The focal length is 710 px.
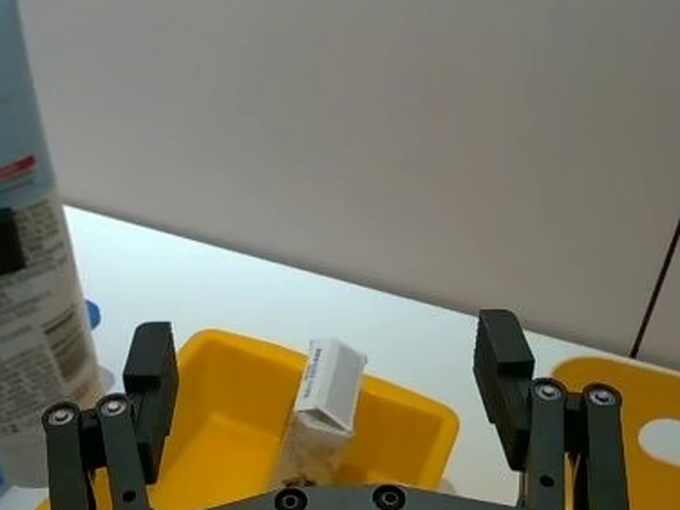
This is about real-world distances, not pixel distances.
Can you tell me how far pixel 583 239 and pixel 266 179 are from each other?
0.268 meters

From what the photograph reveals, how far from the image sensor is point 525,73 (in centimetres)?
51.0

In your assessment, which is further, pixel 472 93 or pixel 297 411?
pixel 472 93

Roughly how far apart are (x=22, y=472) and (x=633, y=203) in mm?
450

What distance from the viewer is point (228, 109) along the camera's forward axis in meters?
0.602

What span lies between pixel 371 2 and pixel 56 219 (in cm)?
37.2

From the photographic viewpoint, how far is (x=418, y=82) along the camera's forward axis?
0.537 m

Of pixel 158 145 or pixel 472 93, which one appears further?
pixel 158 145

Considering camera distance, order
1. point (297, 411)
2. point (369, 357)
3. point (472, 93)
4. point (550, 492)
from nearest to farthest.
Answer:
1. point (550, 492)
2. point (297, 411)
3. point (472, 93)
4. point (369, 357)

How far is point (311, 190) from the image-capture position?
62.0 centimetres

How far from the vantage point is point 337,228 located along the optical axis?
632 millimetres

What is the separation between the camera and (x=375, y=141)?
0.576 meters

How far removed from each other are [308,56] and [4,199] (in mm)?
396

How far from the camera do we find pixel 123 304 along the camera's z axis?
0.596 m

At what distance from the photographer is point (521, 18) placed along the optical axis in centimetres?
49.0

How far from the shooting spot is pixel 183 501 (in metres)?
0.438

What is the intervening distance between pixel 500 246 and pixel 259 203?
0.705 ft

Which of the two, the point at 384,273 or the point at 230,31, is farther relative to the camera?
the point at 384,273

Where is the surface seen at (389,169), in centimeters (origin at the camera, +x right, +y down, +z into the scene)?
(4.0, -7.1, 58.5)

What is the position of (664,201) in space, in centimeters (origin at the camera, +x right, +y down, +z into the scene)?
(23.5, -3.9, 52.8)

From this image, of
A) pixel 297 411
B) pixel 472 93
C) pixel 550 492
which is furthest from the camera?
pixel 472 93

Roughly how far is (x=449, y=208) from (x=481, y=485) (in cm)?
21.8

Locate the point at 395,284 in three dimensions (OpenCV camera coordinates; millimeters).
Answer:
(48, 26, 644)
